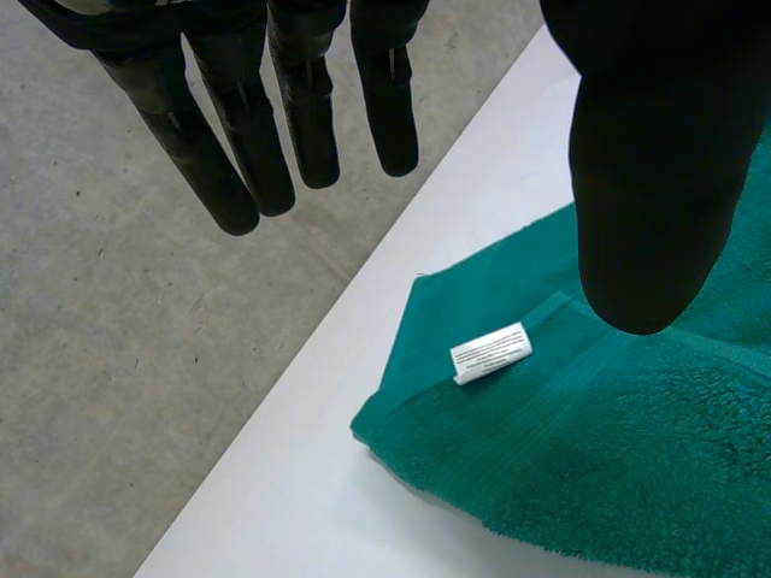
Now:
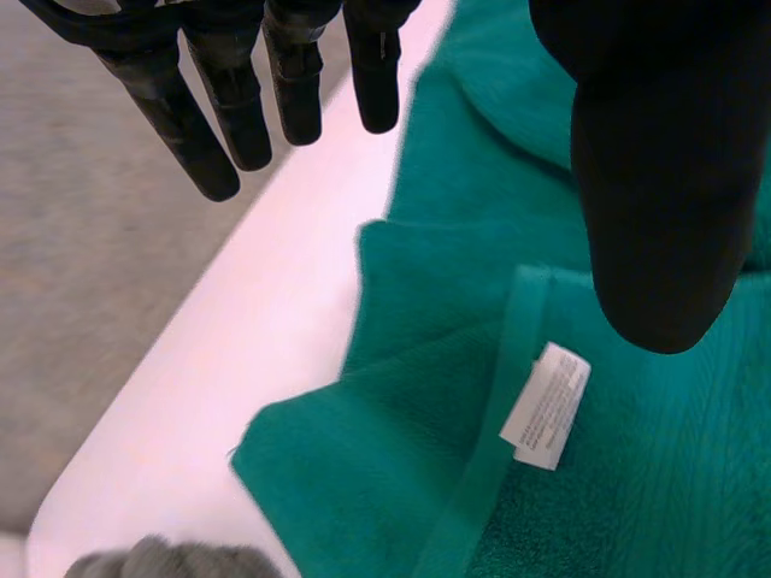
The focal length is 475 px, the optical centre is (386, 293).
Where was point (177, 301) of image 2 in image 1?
[235, 429]
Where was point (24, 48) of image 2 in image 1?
[131, 213]
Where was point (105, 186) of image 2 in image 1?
[180, 321]
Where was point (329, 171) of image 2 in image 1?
[380, 302]
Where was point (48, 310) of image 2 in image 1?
[118, 436]
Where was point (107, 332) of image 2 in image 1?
[168, 460]
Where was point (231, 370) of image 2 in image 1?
[277, 503]
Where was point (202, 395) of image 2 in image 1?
[248, 529]
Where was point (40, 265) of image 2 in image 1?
[116, 394]
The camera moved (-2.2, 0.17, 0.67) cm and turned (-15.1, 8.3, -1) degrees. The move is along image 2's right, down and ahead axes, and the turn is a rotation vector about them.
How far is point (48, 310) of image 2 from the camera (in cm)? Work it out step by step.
Match in image 1: (118, 436)
Lens distortion: small
With the camera's turn undone = (118, 436) rotated by (15.1, -8.3, 1) degrees = (32, 308)
Disparity in x = 32 − 48 = -16 px
Pixels from centre = 32 − 386 = -354 px
Depth = (focal length × move right − pixels from centre × move ahead) / disparity = (475 × (-2.2) − (-354) × 0.67) / (-16) = (-1045 − (-237.18)) / (-16) = -807.82 / (-16) = 50.5 cm
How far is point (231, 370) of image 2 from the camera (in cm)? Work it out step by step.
Match in image 1: (277, 503)
Lens distortion: small
With the camera's turn undone = (277, 503) rotated by (15.1, -8.3, 1) degrees = (210, 369)
Disparity in x = 210 − 231 = -21 px
Pixels from centre = 210 − 386 = -176 px
Depth = (focal length × move right − pixels from centre × move ahead) / disparity = (475 × (-2.2) − (-176) × 0.67) / (-21) = (-1045 − (-117.92)) / (-21) = -927.08 / (-21) = 44.1 cm
